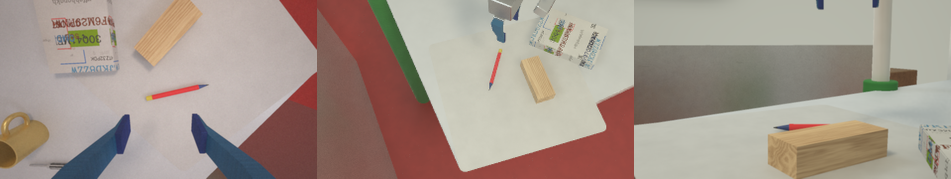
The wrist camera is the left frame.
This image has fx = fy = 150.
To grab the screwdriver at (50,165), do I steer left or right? Left.
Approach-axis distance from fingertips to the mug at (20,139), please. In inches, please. 4.5 inches.
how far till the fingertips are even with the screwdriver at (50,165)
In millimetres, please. Roughly 157 millimetres ahead of the tips.
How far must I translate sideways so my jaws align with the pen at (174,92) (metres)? For the pen at (174,92): 0.031 metres to the right.
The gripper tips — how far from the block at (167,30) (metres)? I estimate 0.172 metres.
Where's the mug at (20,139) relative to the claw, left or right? Going by the photo, left.
